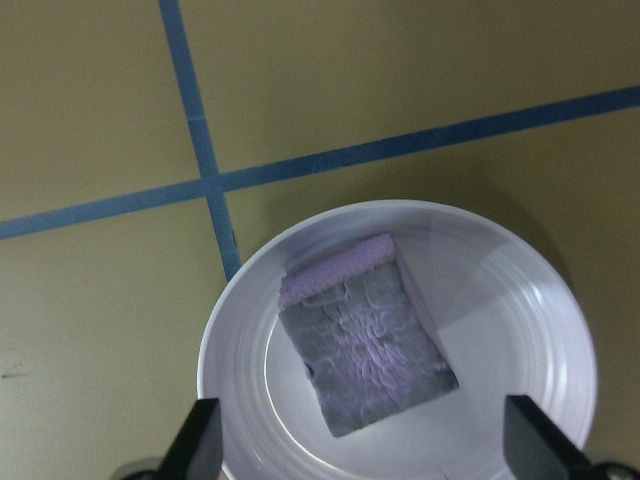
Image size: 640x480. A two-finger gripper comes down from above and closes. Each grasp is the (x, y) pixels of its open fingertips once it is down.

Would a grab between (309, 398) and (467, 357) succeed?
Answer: Yes

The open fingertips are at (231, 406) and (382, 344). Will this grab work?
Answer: No

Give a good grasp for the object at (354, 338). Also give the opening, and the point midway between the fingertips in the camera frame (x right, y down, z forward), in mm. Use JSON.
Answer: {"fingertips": [[287, 352], [439, 288]], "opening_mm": 77, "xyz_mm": [17, 39, 215]}

